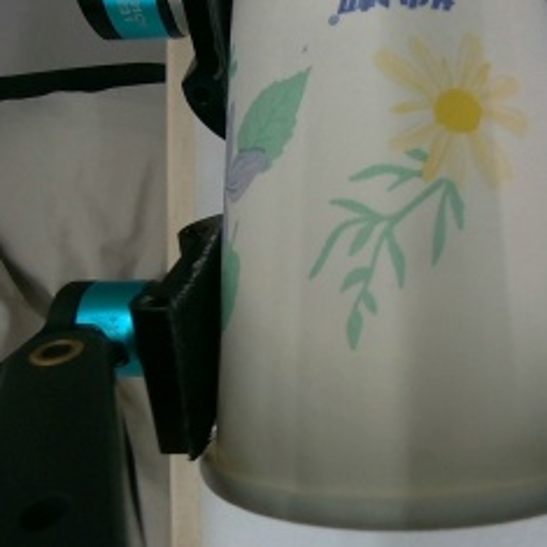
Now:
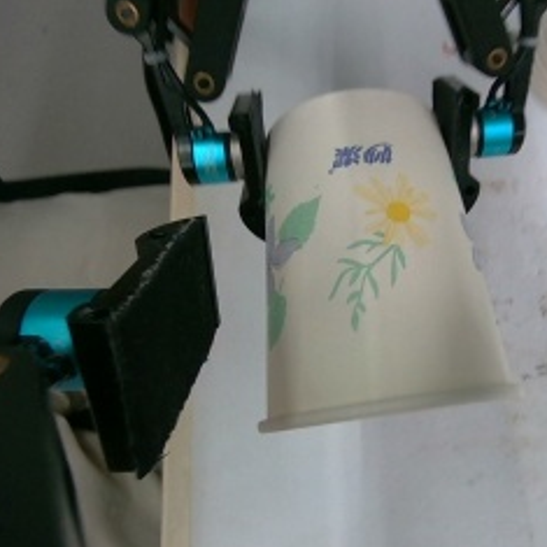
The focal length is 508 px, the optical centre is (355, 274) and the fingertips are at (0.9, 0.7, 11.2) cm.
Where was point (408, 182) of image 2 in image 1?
[482, 53]
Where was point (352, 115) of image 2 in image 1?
out of view
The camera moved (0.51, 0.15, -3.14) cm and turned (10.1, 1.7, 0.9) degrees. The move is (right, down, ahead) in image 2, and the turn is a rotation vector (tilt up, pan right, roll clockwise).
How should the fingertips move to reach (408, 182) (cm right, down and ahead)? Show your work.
Match in image 1: (482, 53)
Lens distortion: small
With the camera's turn undone = (482, 53) rotated by (-10.1, -1.7, -0.9) degrees = (457, 152)
Parallax in x = 457 − 408 = 49 px
Pixels from centre = 457 − 355 = 102 px
Depth = (focal length × move right − pixels from centre × move ahead) ÷ parallax = (508 × 0.51 − 102 × (-3.14)) ÷ 49 = (259.08 − (-320.28)) ÷ 49 = 579.36 ÷ 49 = 11.8 cm
Right of the camera = (x − centre x) × depth ÷ focal length = (408 − 355) × 11.8 ÷ 508 = 1.2 cm
Down from the camera = (y − centre y) × depth ÷ focal length = (182 − 274) × 11.8 ÷ 508 = -2.1 cm
From the fingertips = (right, down, depth) − fingertips = (1.2, -2.1, 11.8) − (0.9, 0.7, 11.2) = (0.3, -2.8, 0.6) cm
If I closed now, would that point be between the fingertips? no
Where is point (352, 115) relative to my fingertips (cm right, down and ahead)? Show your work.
Match in image 1: out of view, so can't triangulate
Estimated depth ≈ 12.3 cm
Right of the camera = (x − centre x) × depth ÷ focal length = (352 − 355) × 12.3 ÷ 508 = -0.1 cm
Down from the camera = (y − centre y) × depth ÷ focal length = (115 − 274) × 12.3 ÷ 508 = -3.8 cm
From the fingertips = (right, down, depth) − fingertips = (-0.1, -3.8, 12.3) − (0.9, 0.7, 11.2) = (-1.0, -4.5, 1.1) cm
If I closed now, would that point be between the fingertips? no
